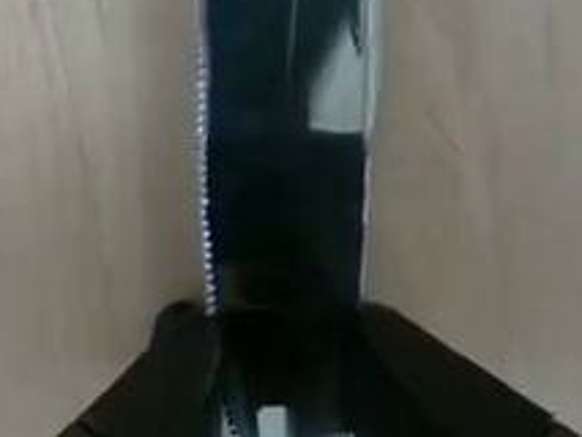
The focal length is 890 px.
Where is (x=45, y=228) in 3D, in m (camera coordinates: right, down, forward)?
(-0.031, 0.001, 0.108)

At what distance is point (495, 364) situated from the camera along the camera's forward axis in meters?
0.116

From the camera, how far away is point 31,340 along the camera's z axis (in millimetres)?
110

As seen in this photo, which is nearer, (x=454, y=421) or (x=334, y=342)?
(x=454, y=421)

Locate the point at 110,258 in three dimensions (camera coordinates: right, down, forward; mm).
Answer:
(-23, 5, 110)

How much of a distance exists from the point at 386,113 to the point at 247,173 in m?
0.020

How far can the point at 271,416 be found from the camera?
104 mm

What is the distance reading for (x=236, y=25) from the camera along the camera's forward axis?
9.8 cm

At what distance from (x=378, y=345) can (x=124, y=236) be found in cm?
3.6

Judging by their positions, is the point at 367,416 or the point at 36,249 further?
the point at 36,249

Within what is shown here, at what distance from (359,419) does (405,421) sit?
14mm

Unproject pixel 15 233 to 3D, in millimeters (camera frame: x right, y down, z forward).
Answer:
(-35, 2, 108)

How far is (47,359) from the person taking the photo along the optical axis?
4.37 inches

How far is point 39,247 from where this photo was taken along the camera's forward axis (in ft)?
0.356

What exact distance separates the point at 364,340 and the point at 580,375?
0.122 ft

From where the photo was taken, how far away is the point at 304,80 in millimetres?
99

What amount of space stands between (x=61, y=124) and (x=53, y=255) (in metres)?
0.017

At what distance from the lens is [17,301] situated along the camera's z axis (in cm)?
10.9

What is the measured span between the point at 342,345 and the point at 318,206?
0.051 ft

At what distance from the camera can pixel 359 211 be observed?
103 millimetres
